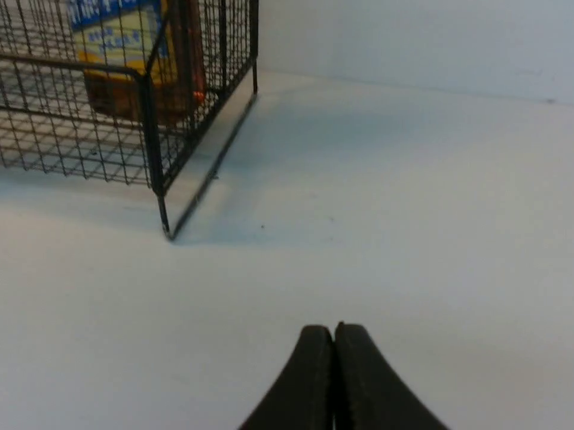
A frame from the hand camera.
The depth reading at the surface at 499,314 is thirteen inches.
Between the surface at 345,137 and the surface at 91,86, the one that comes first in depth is the surface at 91,86.
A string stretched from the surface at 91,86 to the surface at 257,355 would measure nine inches.
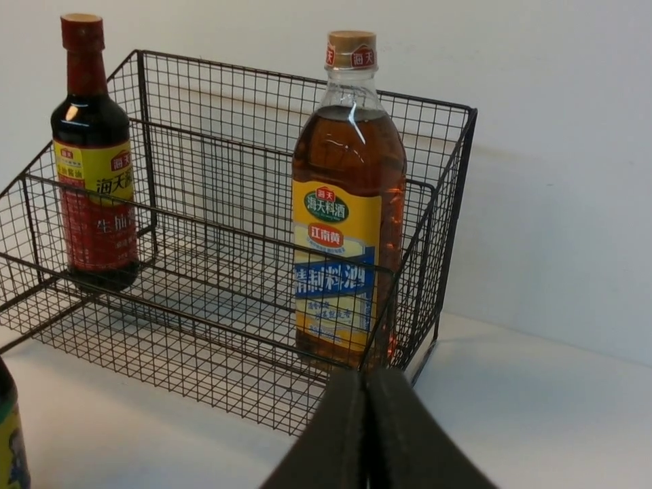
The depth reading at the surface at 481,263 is twenty-five inches.
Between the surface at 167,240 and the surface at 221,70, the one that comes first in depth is the surface at 221,70.
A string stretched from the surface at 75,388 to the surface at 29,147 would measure seventeen inches.
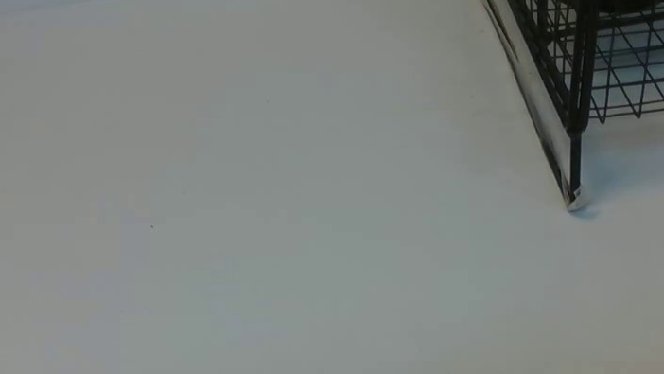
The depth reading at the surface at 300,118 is sixteen inches.
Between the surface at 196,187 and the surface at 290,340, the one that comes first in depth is the surface at 290,340.
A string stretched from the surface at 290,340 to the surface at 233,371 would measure one inch.
